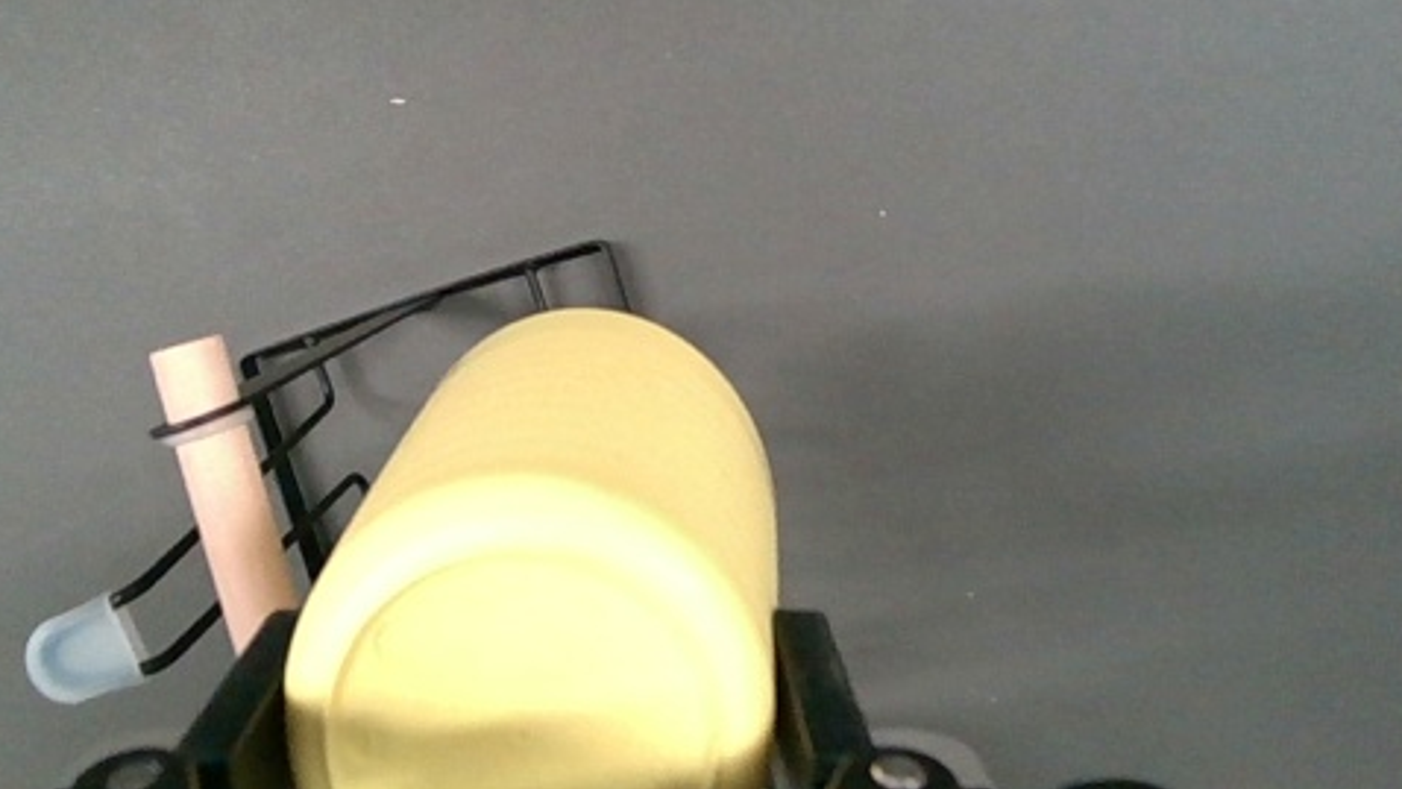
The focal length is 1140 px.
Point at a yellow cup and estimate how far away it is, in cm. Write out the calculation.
Location: (526, 687)
Opposite edges: (299, 630), (771, 643)
Size in pixels = sqrt((771 - 299)^2 + (643 - 630)^2) = 472 px
Real size: about 5.4 cm
Depth = focal length * real size / size in pixels = 1140 * 5.4 / 472 = 13.0 cm
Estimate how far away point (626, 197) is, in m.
0.372
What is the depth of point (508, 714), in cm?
12.7
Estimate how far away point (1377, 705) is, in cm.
36.8
